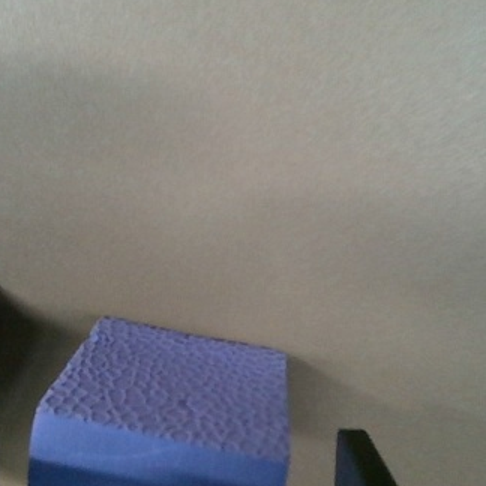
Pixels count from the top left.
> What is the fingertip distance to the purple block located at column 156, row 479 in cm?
3 cm
